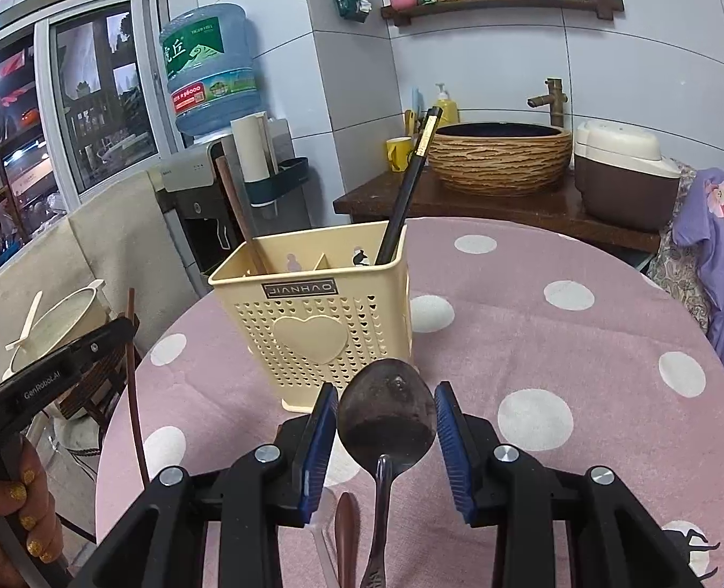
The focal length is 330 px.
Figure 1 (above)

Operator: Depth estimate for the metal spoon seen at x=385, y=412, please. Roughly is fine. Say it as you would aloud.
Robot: Eleven centimetres
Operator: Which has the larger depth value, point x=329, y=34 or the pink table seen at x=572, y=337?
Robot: Point x=329, y=34
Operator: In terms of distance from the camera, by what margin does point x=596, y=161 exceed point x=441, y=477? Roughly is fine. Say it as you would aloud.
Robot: Twenty-two centimetres
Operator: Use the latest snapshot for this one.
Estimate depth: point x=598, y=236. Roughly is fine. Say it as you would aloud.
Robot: Fifty-two centimetres
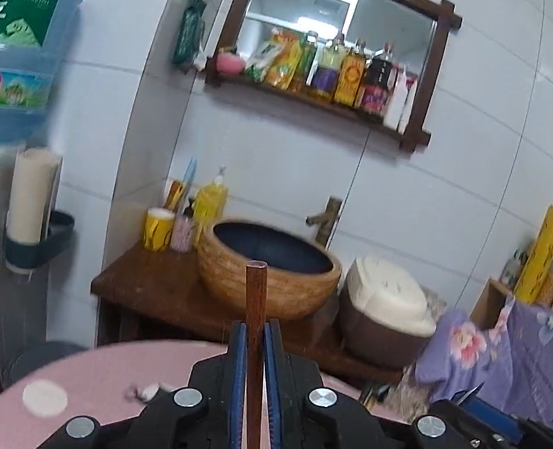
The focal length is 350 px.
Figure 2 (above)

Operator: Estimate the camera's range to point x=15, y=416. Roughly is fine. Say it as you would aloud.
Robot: Thirty-two centimetres
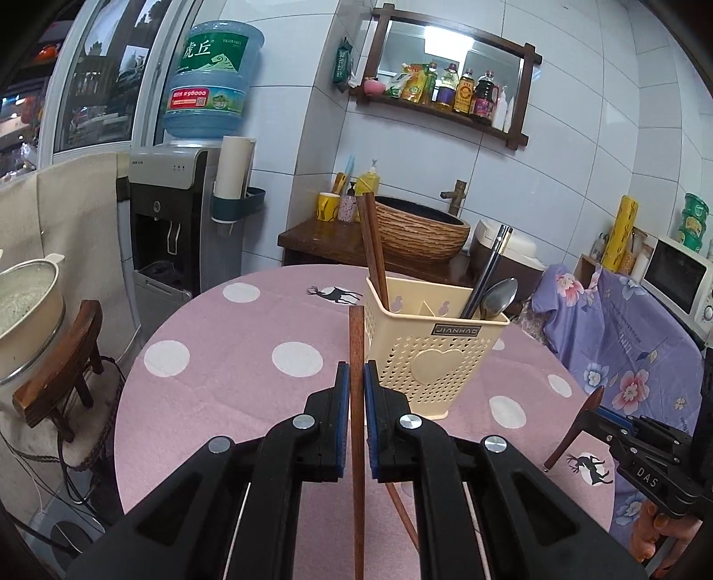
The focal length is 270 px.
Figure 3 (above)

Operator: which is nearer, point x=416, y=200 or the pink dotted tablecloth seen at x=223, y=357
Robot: The pink dotted tablecloth seen at x=223, y=357
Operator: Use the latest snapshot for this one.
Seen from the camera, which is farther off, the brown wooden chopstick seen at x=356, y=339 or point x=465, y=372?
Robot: Point x=465, y=372
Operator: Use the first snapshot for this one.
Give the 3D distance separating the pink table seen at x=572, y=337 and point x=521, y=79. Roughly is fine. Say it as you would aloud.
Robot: Eighty-nine centimetres
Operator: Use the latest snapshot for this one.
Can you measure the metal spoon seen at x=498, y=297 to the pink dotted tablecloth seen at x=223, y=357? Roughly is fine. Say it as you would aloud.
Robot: Thirty-five centimetres
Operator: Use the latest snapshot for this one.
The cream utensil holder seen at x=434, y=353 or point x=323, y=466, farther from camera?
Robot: The cream utensil holder seen at x=434, y=353
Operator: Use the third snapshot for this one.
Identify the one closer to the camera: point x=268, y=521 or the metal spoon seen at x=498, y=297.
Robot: Point x=268, y=521
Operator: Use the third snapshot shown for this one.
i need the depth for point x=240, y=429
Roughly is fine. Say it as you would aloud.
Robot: Twenty-four centimetres
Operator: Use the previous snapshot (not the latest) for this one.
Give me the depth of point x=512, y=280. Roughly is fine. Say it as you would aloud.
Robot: One hundred twelve centimetres
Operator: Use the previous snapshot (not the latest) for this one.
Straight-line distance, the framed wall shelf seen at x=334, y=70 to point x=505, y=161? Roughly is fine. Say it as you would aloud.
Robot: Seventy-four centimetres
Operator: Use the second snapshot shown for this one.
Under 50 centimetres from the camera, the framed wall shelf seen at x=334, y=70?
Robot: No
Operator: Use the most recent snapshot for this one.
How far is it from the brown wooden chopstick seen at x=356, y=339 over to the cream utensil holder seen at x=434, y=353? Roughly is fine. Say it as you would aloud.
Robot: Fifteen centimetres
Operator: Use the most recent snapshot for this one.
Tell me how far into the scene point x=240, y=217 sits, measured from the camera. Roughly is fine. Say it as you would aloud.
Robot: Sixty-eight centimetres
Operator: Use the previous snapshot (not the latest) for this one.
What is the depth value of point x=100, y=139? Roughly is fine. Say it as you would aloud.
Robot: Seventy-one centimetres
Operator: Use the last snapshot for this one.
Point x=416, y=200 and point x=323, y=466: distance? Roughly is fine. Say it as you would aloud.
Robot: One hundred eighteen centimetres
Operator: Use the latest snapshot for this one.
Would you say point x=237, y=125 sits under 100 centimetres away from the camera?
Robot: Yes
